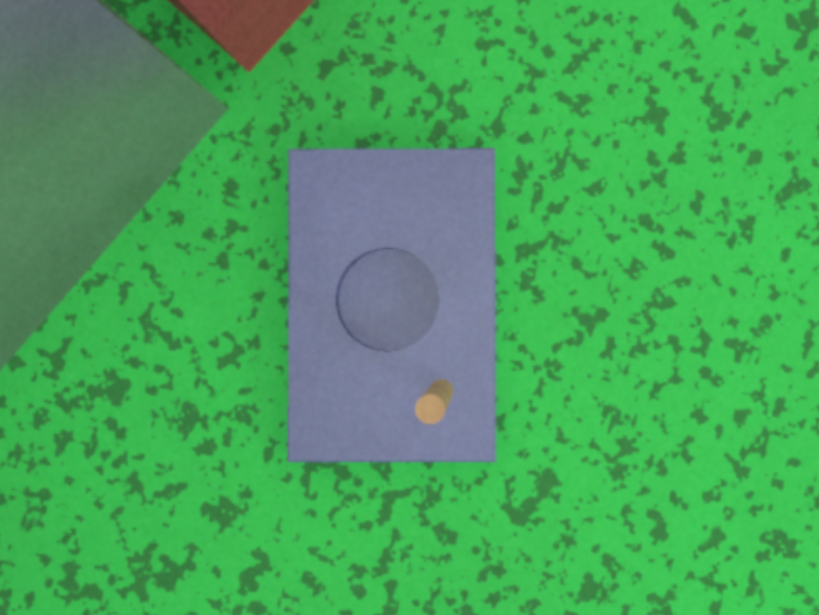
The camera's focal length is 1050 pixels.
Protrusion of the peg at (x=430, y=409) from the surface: 64 mm
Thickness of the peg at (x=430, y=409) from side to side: 7 mm
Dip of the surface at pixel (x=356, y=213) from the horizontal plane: 0°
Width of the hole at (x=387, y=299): 31 mm
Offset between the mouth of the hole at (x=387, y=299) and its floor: 7 mm
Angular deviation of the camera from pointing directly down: 4°
